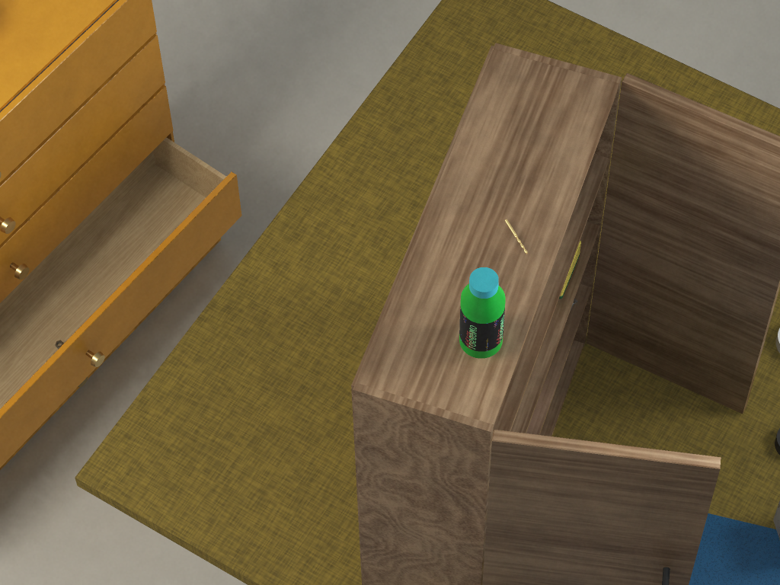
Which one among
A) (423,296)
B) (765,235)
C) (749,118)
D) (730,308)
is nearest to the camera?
(423,296)

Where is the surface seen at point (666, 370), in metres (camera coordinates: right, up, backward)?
(0.380, -0.107, -2.943)

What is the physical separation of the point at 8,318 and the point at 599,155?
1.483 metres

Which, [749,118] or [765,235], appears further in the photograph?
[749,118]

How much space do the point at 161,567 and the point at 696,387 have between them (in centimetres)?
113.8

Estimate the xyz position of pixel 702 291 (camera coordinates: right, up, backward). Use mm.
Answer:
(400, 1, -2741)

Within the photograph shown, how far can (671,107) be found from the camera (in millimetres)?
2468

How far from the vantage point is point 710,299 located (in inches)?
108.18

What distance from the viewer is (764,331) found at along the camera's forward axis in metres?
2.744

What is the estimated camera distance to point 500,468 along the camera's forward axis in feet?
7.507

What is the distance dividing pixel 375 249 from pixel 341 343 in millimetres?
162

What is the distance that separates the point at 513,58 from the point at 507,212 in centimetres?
21.5

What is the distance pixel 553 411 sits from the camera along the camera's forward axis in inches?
115.45

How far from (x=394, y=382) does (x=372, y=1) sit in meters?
2.132

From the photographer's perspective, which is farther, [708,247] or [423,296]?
[708,247]

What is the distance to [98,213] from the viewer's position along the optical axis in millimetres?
3834

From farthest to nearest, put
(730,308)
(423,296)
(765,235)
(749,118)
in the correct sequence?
(749,118)
(730,308)
(765,235)
(423,296)

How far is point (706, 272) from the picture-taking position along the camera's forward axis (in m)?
2.702

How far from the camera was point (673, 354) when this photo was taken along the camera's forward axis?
9.517ft

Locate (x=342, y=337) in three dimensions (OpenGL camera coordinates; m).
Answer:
(-0.067, -0.062, -3.008)

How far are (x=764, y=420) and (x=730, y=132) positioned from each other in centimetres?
61.3

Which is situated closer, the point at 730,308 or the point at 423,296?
the point at 423,296

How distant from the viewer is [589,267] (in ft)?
9.256
